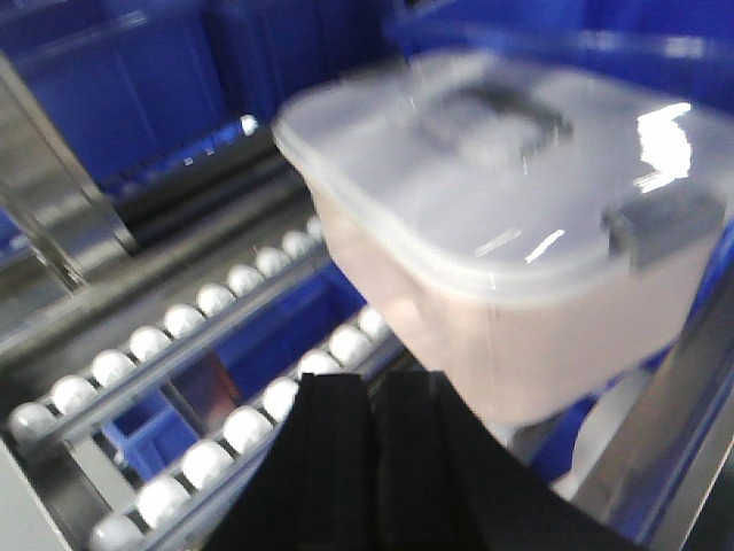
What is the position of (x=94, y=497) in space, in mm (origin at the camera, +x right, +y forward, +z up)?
(-189, 397, -167)

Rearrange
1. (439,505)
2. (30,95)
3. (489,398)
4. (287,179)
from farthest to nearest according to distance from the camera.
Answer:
(287,179), (30,95), (489,398), (439,505)

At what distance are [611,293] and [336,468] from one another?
0.749 feet

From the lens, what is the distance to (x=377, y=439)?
0.091 meters

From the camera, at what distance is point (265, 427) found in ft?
1.358

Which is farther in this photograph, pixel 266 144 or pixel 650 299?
pixel 266 144

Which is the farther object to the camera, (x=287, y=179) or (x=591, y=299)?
(x=287, y=179)

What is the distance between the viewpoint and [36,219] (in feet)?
1.555

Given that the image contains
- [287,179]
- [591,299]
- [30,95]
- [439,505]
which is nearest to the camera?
[439,505]

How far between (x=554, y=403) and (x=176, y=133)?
1.994 feet

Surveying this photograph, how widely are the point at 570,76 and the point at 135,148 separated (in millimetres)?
532

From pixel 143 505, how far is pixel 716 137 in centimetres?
41.7

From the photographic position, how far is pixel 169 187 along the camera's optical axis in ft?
2.056

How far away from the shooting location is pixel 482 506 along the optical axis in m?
0.071

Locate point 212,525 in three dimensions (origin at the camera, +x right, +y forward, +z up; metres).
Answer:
(-0.109, 0.404, -0.190)

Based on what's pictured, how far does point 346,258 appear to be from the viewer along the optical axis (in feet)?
1.507

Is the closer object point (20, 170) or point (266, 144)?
point (20, 170)

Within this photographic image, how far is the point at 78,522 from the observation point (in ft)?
1.245

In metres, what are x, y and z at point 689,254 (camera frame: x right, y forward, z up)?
(0.160, 0.283, 0.001)

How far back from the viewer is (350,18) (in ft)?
2.740

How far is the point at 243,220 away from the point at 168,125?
218 millimetres

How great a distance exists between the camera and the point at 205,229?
0.595 meters

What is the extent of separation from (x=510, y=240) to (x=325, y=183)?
0.155 meters
